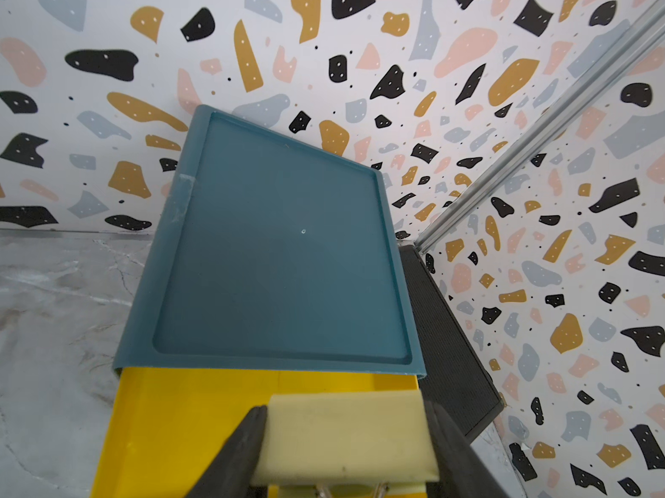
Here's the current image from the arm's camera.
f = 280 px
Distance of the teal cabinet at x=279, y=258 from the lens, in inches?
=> 8.0in.
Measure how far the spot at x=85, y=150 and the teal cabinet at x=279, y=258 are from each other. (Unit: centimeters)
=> 26.6cm.
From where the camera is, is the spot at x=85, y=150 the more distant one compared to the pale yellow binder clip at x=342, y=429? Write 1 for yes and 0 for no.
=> 1
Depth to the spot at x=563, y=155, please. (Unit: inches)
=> 17.4in.
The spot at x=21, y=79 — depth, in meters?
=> 0.255m.
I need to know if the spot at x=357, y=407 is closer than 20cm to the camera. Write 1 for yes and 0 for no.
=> 1
